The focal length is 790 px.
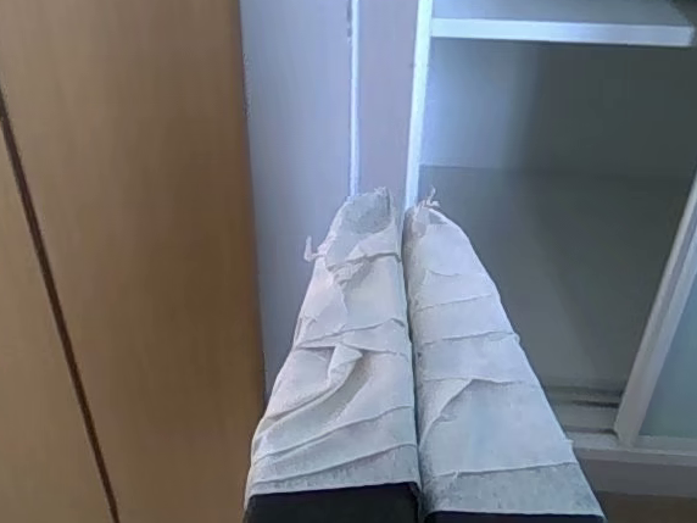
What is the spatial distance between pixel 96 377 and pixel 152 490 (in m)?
0.170

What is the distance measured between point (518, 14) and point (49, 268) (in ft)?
1.598

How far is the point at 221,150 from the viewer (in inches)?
21.64

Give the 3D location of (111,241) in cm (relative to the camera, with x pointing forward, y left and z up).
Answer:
(60.2, 18.1, 1.6)

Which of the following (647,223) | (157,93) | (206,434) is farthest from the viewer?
(647,223)

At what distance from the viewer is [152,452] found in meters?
0.762

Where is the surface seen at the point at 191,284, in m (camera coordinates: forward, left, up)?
(0.625, 0.123, -0.018)

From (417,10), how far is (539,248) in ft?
2.225

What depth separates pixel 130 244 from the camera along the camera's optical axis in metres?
0.603

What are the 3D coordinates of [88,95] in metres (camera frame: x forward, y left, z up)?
(0.525, 0.174, 0.112)

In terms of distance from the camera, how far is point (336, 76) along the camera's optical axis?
655mm

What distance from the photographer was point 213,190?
570mm

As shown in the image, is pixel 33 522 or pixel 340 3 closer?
pixel 340 3

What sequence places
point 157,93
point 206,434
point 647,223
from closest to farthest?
1. point 157,93
2. point 206,434
3. point 647,223

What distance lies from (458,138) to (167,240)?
0.851 meters

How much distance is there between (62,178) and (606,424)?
713 millimetres

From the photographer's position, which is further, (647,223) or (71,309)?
(647,223)

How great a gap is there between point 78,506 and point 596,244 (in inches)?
32.95

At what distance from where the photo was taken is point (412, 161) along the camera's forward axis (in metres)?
0.707

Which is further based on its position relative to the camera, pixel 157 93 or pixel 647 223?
pixel 647 223

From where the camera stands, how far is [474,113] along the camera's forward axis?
4.362 ft

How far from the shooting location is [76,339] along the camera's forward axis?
670 mm

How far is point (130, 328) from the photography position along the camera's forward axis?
0.659m
